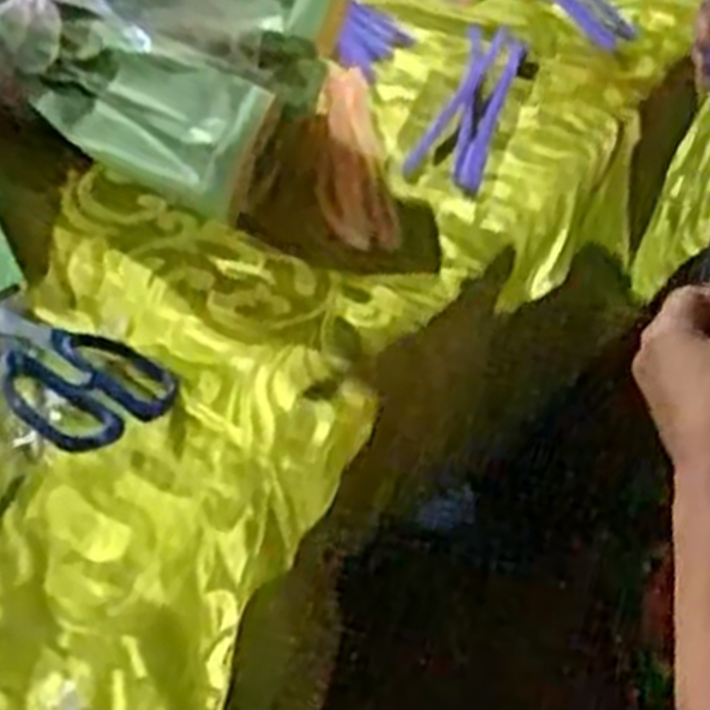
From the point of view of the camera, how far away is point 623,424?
871mm

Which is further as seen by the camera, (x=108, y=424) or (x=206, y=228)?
(x=206, y=228)

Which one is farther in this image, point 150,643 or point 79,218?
point 79,218

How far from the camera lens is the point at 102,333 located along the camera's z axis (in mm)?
719

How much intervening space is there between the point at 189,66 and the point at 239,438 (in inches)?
8.17

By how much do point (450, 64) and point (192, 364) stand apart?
30.0 cm

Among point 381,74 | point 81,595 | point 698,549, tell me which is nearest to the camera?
point 81,595

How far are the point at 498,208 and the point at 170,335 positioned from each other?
209 millimetres

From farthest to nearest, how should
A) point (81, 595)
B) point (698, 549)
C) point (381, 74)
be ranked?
point (381, 74) > point (698, 549) > point (81, 595)

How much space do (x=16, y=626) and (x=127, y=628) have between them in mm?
48

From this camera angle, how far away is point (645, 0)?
922mm

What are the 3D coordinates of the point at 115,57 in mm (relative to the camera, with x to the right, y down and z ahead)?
(-133, -166, 761)

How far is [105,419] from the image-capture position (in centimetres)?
66.5

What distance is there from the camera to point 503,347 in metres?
0.88

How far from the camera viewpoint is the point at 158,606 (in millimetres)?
640

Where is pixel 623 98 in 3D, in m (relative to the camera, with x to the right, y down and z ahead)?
(0.171, -0.164, 0.849)

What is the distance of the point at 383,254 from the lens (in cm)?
77.4

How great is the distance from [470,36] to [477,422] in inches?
10.17

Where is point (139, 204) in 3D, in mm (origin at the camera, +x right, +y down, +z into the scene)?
(-124, -87, 794)

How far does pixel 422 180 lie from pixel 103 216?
18.6cm

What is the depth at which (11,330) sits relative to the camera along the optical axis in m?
0.71

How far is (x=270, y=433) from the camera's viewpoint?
68.5cm

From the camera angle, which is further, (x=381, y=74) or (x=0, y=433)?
(x=381, y=74)
